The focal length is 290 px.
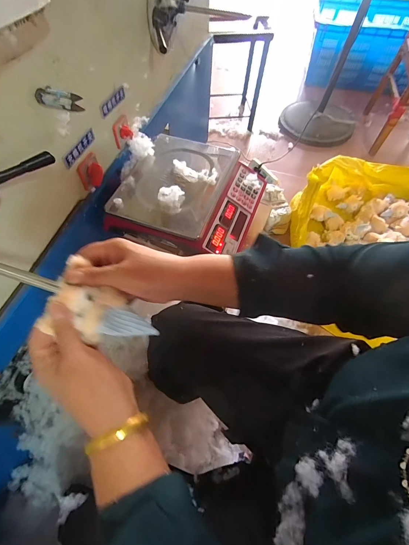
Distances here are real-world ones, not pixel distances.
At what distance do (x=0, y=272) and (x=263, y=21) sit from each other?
1.54 m

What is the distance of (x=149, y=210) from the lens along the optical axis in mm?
617

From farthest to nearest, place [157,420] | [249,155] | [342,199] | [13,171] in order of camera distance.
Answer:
[249,155]
[342,199]
[157,420]
[13,171]

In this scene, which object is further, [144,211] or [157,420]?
[157,420]

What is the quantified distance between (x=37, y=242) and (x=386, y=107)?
84.63 inches

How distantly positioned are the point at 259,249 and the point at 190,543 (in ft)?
0.88

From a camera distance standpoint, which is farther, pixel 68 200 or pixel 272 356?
pixel 68 200

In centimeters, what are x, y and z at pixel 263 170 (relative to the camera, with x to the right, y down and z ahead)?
(28.4, -50.3, 139.4)

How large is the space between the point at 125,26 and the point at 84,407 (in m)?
0.73

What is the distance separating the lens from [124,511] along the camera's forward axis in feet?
0.72

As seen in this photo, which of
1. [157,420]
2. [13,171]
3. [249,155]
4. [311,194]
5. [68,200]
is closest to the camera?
[13,171]

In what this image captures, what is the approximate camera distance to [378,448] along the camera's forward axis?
19.4 cm

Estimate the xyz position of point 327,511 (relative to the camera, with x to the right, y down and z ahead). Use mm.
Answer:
(87, 170, 212)

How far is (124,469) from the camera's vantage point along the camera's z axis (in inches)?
9.23

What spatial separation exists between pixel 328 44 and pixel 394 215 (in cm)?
116.3

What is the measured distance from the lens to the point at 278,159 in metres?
1.49

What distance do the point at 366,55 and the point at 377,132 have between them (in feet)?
1.55

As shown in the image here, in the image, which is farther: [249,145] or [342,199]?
[249,145]

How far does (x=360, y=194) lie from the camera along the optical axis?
1.36 m

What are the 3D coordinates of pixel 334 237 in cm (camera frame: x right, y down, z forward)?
(55.4, -15.2, 124.1)

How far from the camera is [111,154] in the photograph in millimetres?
705

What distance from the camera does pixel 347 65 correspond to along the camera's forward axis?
68.59 inches

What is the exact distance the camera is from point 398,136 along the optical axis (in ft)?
5.79
